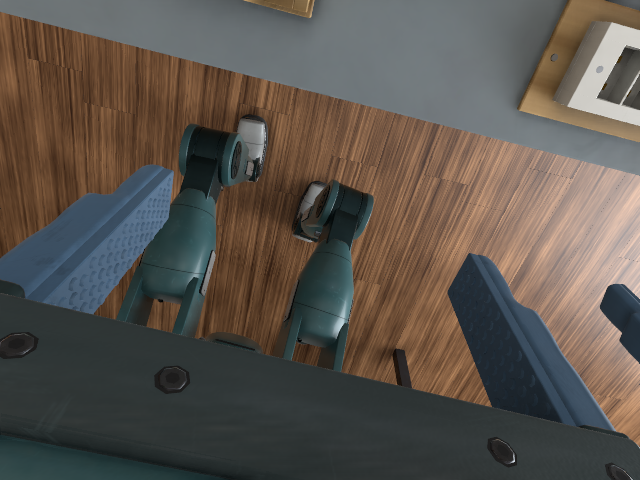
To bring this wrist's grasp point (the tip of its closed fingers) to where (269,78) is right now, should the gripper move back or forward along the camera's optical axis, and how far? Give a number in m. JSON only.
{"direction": "forward", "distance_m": 0.250}

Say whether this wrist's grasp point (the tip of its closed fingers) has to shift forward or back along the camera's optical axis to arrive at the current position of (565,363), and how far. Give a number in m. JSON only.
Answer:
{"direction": "back", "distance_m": 0.043}

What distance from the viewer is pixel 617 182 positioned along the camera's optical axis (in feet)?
4.19

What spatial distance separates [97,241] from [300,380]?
65 mm

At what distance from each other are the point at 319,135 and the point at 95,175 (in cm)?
73.9

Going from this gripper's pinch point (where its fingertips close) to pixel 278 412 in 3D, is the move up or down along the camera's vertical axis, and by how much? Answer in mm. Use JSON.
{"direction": "down", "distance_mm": 26}

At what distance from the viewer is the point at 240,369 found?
6.1cm

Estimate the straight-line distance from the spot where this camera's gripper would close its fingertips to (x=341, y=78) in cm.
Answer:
29.4

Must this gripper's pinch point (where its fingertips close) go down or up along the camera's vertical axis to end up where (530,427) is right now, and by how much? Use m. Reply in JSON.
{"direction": "down", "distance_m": 0.033}

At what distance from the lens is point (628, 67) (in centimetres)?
36.9

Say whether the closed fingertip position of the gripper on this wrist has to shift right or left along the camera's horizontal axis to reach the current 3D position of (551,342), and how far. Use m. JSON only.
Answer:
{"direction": "right", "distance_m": 0.066}

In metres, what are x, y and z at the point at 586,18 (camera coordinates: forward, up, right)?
(0.363, 0.197, 0.237)

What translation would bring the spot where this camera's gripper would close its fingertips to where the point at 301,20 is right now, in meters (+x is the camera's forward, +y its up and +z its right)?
(0.224, 0.201, -0.017)

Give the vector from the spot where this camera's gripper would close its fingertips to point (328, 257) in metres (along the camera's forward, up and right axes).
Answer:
(0.606, -0.034, 0.016)

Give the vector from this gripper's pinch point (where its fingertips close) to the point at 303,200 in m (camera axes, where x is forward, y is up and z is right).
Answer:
(1.134, 0.123, -0.052)

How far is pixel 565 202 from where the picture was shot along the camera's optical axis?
51.78 inches

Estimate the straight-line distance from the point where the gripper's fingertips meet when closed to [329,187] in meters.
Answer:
0.70

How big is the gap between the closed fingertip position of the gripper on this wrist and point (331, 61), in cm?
29.5

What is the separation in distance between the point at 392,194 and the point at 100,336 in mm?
1299

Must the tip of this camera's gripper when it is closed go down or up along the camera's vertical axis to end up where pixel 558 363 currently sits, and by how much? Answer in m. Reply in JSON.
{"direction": "down", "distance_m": 0.034}
